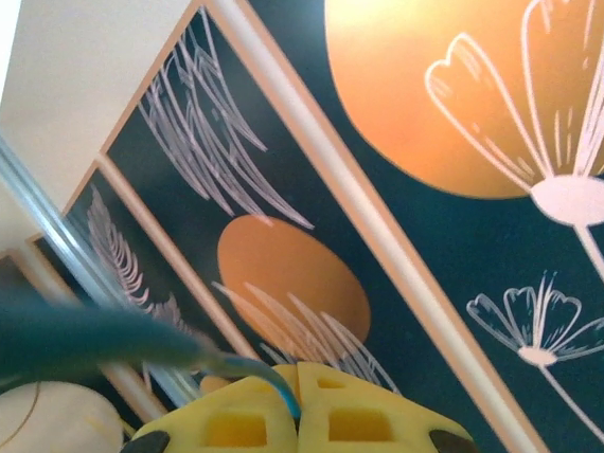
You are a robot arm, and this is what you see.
- camera-nearest of point (233, 225) and point (140, 390): point (233, 225)
- depth gap point (73, 248) vs point (482, 402): 33.6 centimetres
- point (318, 30) depth value: 34.8 centimetres
- point (530, 390) depth (from camera): 40.8 centimetres
- distance between point (530, 390) and point (482, 402): 5.9 centimetres
- point (140, 390) ↔ point (73, 248) distance: 30.5 centimetres
